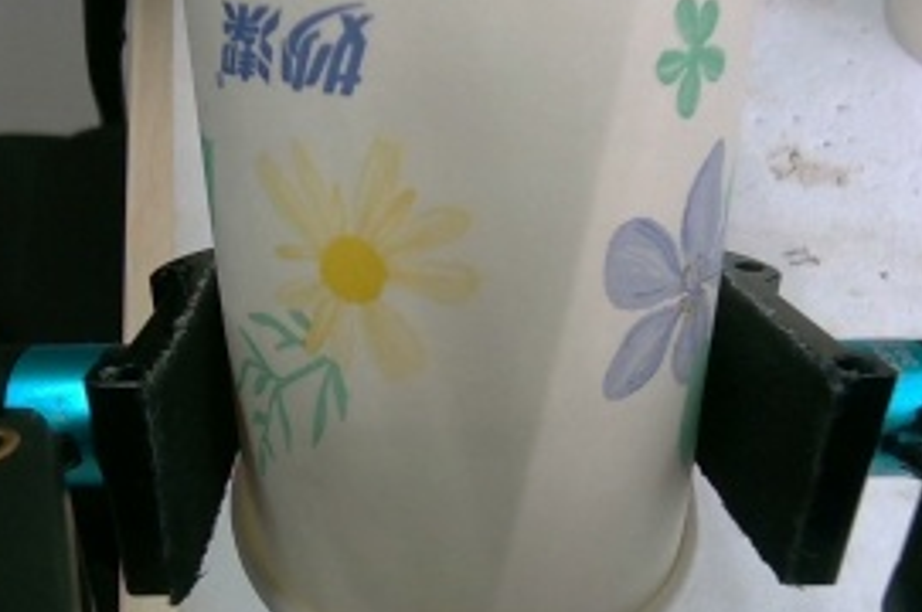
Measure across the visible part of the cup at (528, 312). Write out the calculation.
True span ~ 5.6 cm
Edge pixels: (222, 312), (712, 312)
Span in the image = 712 - 222 = 490 px
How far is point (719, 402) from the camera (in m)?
0.096
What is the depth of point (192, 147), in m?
0.211
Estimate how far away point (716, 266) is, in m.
0.084
